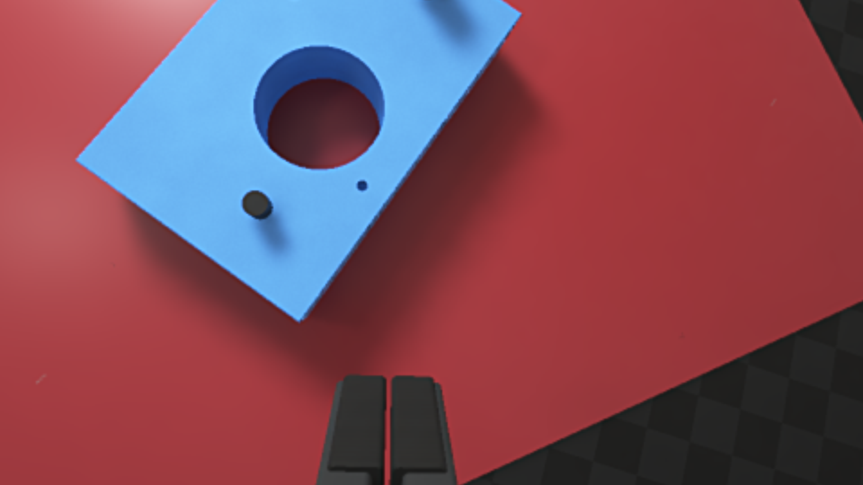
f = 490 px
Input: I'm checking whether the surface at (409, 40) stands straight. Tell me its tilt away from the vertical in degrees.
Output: 90 degrees.
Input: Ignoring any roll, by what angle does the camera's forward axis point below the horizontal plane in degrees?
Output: 80 degrees.
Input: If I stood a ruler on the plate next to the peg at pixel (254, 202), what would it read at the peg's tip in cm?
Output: 1.2 centimeters.
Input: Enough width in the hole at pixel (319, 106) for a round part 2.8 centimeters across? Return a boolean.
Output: True
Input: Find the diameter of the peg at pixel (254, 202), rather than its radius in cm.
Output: 1.0 centimeters.
